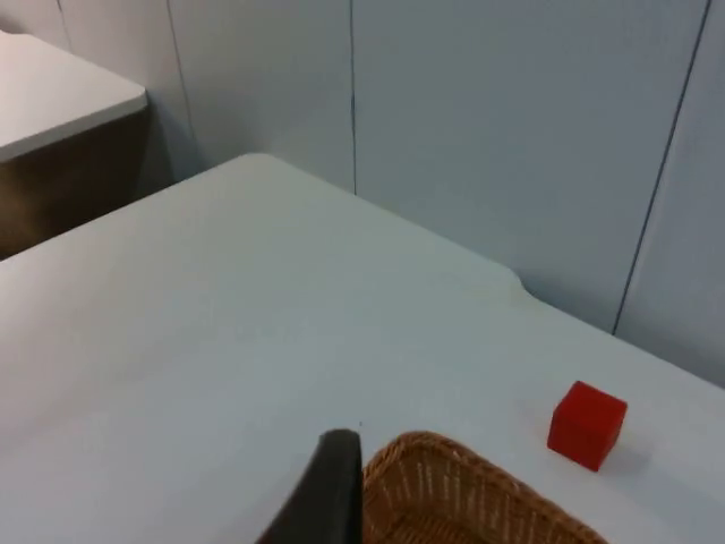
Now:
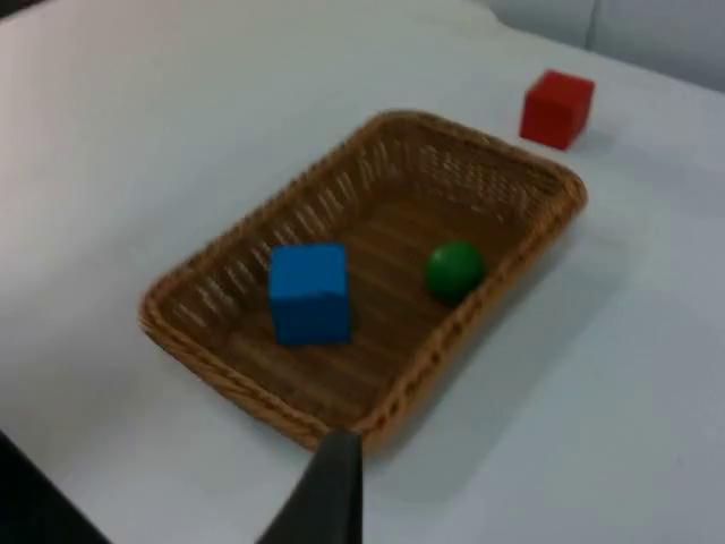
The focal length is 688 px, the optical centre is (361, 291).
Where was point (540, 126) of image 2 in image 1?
[570, 444]
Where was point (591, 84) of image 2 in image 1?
[624, 404]
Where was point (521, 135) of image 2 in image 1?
[550, 446]
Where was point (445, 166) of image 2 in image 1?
[470, 499]
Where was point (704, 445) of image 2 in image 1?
out of view
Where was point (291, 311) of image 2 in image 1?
out of view
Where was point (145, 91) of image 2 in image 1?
[170, 349]
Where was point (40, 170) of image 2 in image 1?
[51, 446]
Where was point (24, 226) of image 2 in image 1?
[25, 521]
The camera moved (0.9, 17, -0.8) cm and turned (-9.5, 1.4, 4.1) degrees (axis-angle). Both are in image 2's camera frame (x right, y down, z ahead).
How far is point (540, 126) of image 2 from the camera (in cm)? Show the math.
Match in image 1: (570, 444)
Lens distortion: small
With the camera's turn undone = (570, 444) rotated by (9.5, -1.4, -4.1) degrees = (554, 313)
Disparity in y = 313 - 126 = 187 px
Pixels from centre = 313 - 291 = 22 px
Depth = (focal length * move down - pixels from centre * move ahead) / disparity = (688 * 17 - 22 * (-0.8)) / 187 = (11696 - (-17.6)) / 187 = 11713.6 / 187 = 62.6 cm
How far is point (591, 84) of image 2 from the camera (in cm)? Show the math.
Match in image 1: (624, 404)
Lens distortion: small
With the camera's turn undone = (624, 404) rotated by (9.5, -1.4, -4.1) degrees = (605, 270)
Disparity in y = 270 - 84 = 186 px
Pixels from centre = 270 - 291 = -21 px
Depth = (focal length * move down - pixels from centre * move ahead) / disparity = (688 * 17 - (-21) * (-0.8)) / 186 = (11696 - 16.8) / 186 = 11679.2 / 186 = 62.8 cm
